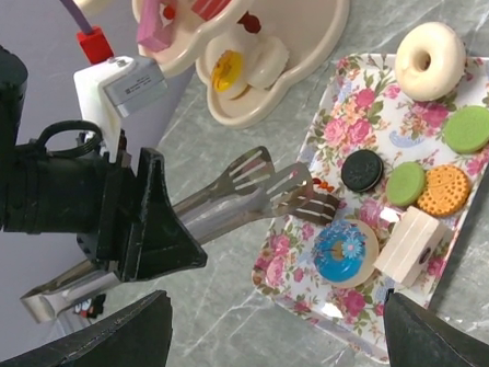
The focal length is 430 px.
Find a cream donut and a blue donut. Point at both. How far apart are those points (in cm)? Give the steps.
Cream donut: at (431, 55), depth ≈ 39.4 cm
Blue donut: at (339, 244), depth ≈ 42.2 cm
Offset in the image plane ≈ 19.3 cm
Depth offset = 42.2 - 39.4 = 2.8 cm
Straight-line distance = √(offset in the image plane² + depth offset²) = √(19.3² + 2.8²) = 19.5 cm
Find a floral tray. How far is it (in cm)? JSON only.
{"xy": [365, 112], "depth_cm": 47.9}
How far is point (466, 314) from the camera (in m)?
0.37
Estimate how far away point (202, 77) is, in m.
0.67
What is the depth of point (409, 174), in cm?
41.0
